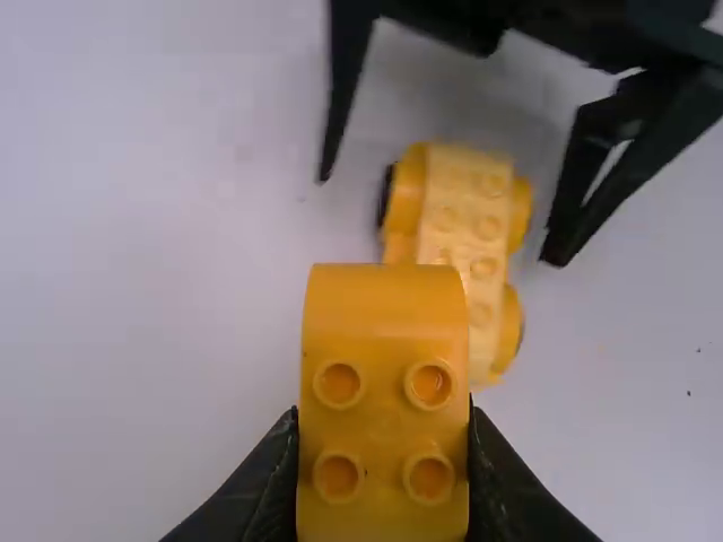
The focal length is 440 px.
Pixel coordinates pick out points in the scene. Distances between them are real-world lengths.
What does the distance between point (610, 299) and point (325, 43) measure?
18.4 cm

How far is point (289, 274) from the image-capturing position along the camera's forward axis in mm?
189

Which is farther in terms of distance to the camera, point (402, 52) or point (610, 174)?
point (402, 52)

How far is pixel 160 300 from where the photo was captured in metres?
0.180

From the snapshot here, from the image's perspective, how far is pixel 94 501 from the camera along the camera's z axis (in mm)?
161

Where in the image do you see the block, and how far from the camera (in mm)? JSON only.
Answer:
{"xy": [384, 378], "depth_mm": 82}

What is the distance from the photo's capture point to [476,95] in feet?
0.722

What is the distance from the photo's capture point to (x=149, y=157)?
0.635 ft

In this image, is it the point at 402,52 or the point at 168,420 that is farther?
the point at 402,52

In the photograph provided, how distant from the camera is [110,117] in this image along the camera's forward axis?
196 mm

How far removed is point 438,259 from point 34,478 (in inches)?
6.61

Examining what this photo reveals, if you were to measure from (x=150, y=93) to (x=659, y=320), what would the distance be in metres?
0.258

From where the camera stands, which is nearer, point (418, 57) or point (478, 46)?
point (478, 46)

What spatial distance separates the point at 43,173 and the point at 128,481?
0.435ft

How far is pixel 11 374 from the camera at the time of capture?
0.167 meters

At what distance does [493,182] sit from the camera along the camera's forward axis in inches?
6.49

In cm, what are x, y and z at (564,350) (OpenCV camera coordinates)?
(8.6, 3.3, 19.5)

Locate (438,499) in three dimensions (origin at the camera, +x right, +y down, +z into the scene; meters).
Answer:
(0.012, 0.040, 0.078)
